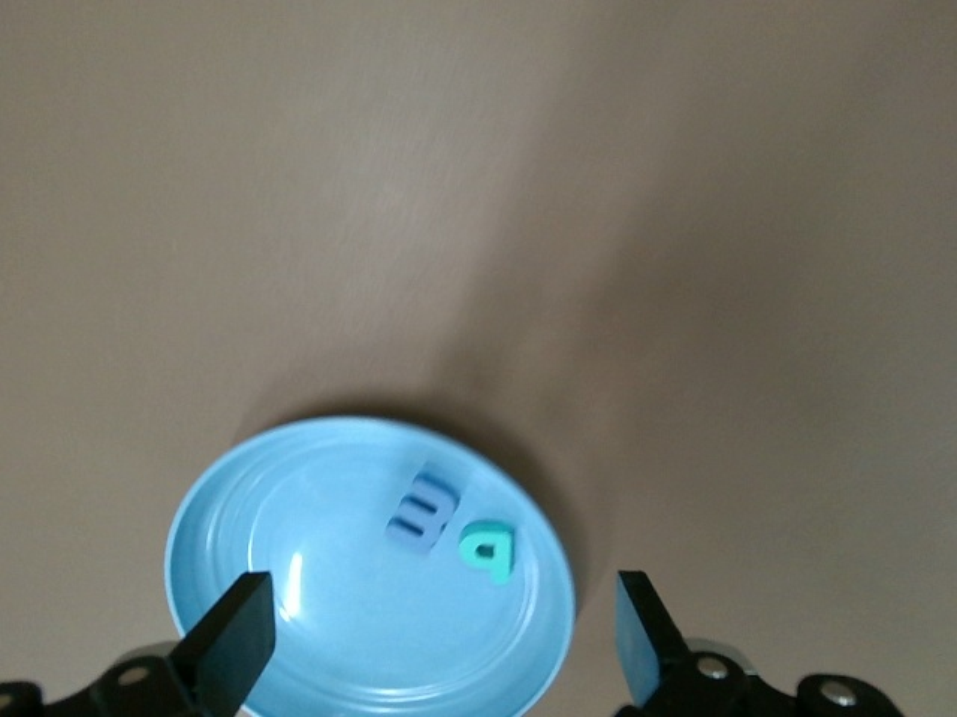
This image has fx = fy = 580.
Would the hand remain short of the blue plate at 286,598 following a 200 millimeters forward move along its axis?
no
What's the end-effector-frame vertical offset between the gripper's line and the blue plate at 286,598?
down by 69 millimeters
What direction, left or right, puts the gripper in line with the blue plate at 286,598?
left
